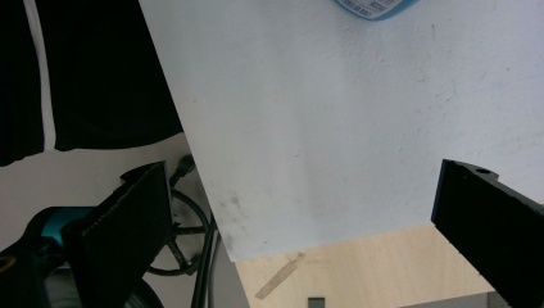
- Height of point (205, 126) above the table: 0 millimeters
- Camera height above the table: 262 millimeters
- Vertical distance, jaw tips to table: 156 millimeters
